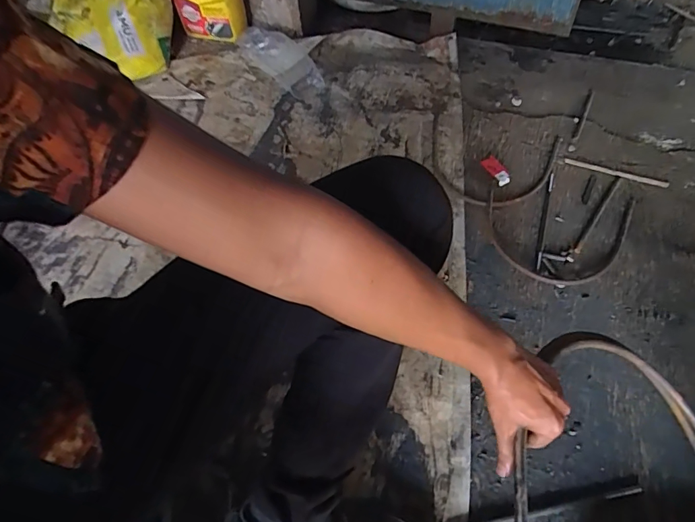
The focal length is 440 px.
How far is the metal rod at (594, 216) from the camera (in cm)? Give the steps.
Endpoints: (620, 177), (574, 253)
True size ≈ 18.8 cm
Apparent size = √((620 − 574)² + (253 − 177)²) = 89 px
Distance = focal length × true size / apparent size = 440 × 18.8 / 89 = 92.9 cm
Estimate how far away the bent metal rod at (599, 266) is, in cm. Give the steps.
Endpoints: (484, 227), (626, 235)
True size ≈ 28.5 cm
Apparent size = √((626 − 484)² + (235 − 227)²) = 142 px
Distance = focal length × true size / apparent size = 440 × 28.5 / 142 = 88.3 cm
